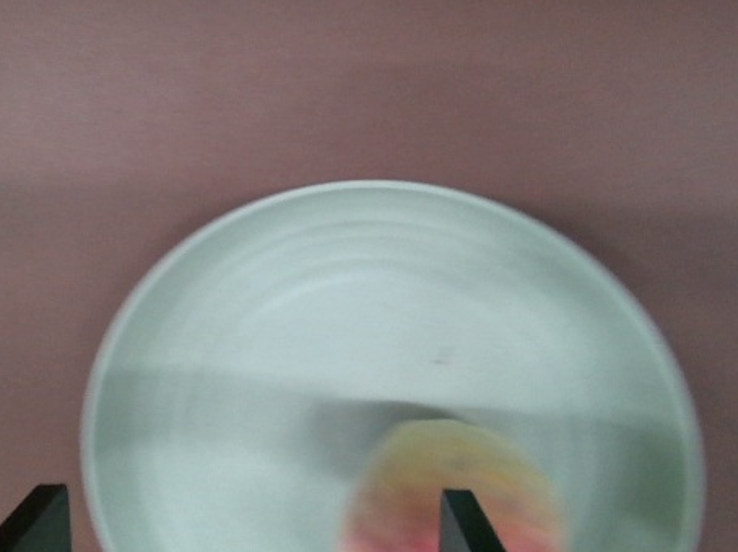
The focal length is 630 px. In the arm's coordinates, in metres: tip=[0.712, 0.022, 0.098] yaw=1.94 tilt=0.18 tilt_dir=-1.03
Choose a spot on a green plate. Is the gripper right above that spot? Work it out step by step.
Green plate: at (345, 198)
Where the gripper would land: (311, 389)
Error right in the image ≈ 0.016 m
Error up in the image ≈ 0.077 m
Image right, in the arm's axes = (cos(yaw), sin(yaw)) = (cos(1.94), sin(1.94)) = (-0.361, 0.933)
Image up, in the arm's axes = (-sin(yaw), cos(yaw)) = (-0.933, -0.361)
Move = error right * image right + error up * image up = 0.016 * (-0.361, 0.933) + 0.077 * (-0.933, -0.361) = (-0.078, -0.013) m
Target = tip + move = (0.712, 0.022) + (-0.078, -0.013) = (0.634, 0.009) m
Distance to move = sqrt((-0.078)^2 + (-0.013)^2) = 0.079 m
Lined up (within 0.02 m)? 0.079 >= 0.02, so no
